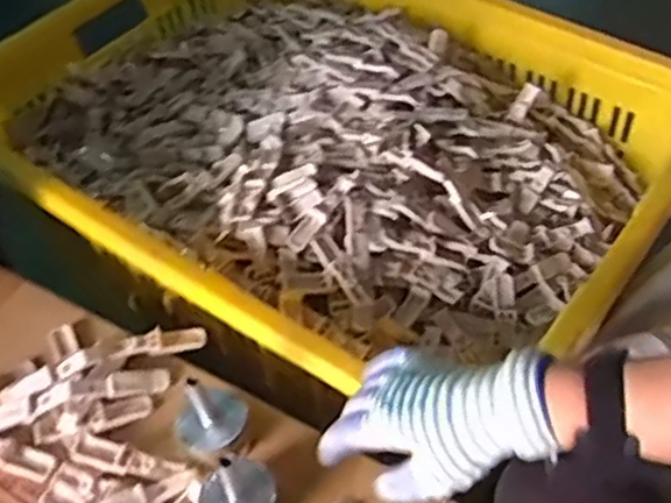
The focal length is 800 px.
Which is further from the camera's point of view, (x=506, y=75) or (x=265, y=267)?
(x=506, y=75)

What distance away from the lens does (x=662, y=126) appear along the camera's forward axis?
0.982 meters

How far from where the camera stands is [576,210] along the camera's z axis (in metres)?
0.937

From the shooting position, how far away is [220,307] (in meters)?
0.770

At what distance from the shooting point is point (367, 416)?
1.748 feet

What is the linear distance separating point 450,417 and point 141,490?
12.60 inches

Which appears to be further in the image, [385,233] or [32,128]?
[32,128]

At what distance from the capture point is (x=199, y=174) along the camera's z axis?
3.109ft

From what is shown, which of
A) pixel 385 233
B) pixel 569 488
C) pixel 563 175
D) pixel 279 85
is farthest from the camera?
pixel 279 85

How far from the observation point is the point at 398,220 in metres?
0.880

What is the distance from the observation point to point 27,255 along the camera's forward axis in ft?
3.973

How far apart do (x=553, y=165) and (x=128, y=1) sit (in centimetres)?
66.3

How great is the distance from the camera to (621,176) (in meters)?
1.006

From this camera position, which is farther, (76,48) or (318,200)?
(76,48)

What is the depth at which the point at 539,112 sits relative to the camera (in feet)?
3.455

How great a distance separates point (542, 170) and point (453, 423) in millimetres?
537

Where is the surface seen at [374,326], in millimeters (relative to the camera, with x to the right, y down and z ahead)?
(40, 75, 804)

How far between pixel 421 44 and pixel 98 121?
1.436 ft

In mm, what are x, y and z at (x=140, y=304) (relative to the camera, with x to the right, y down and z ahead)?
(-227, 62, 955)

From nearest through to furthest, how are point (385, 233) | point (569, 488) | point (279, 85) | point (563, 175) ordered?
point (569, 488) → point (385, 233) → point (563, 175) → point (279, 85)

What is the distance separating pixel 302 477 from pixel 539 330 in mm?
302

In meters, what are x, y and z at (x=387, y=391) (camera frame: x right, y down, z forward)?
(0.035, 0.095, 0.538)

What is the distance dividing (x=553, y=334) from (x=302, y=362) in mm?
290
